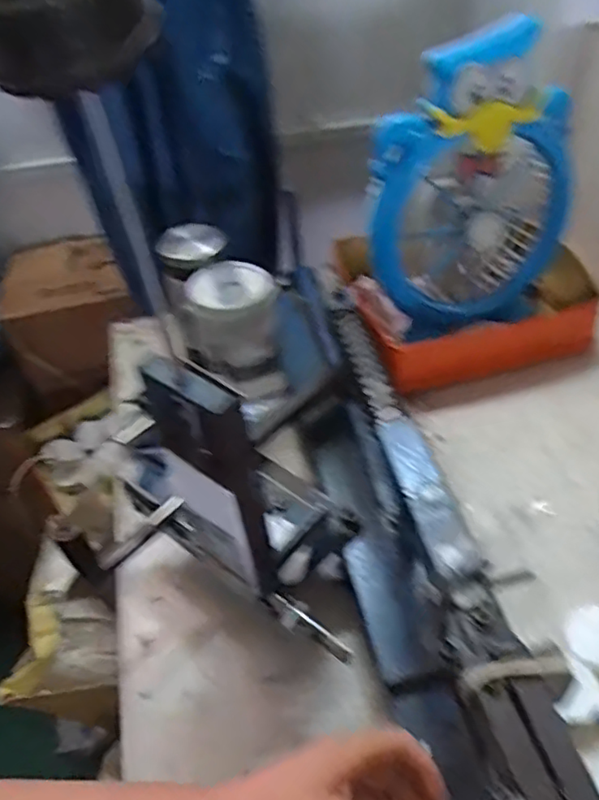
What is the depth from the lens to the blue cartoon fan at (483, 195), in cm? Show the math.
Edges: (470, 32), (470, 325)
Real size parallel to the image plane ≈ 31.2 cm
Apparent size = 325 - 32 = 293 px
Focal length ≈ 640 px
Distance from the camera = focal length × real size / apparent size = 640 × 31.2 / 293 = 68.2 cm
